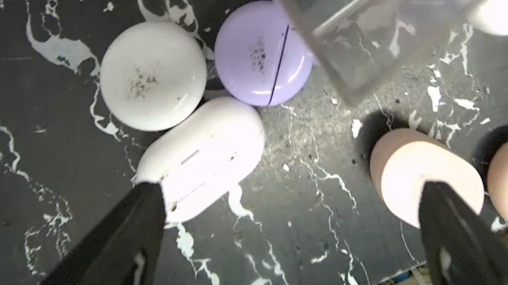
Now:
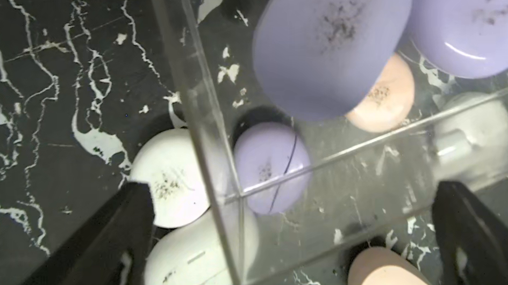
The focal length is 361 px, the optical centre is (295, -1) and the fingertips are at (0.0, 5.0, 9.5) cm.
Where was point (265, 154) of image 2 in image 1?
[255, 34]
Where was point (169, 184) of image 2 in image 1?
[145, 79]
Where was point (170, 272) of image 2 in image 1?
[162, 176]
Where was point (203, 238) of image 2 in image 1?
[197, 134]
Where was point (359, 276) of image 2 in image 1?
[383, 158]
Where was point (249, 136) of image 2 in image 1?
[234, 17]
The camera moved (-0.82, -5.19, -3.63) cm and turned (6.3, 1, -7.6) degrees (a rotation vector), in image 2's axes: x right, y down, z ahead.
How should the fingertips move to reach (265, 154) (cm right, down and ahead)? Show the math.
In image 1: (255, 34)
Lens distortion: small, but non-square pixels can throw off triangulation
Estimated depth ≈ 20.9 cm
Right of the camera ≈ -1.7 cm
Down from the camera ≈ 8.5 cm
Offset = (right, down, depth) - fingertips = (-1.7, 8.5, 20.9) - (0.0, 5.0, 9.5) = (-1.7, 3.5, 11.4) cm
Between the fingers? no
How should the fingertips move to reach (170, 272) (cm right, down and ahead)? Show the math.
In image 1: (162, 176)
Lens distortion: small, but non-square pixels can throw off triangulation
Estimated depth ≈ 19.5 cm
Right of the camera ≈ -6.8 cm
Down from the camera ≈ 13.9 cm
Offset = (right, down, depth) - fingertips = (-6.8, 13.9, 19.5) - (0.0, 5.0, 9.5) = (-6.8, 8.9, 10.0) cm
Between the fingers? no
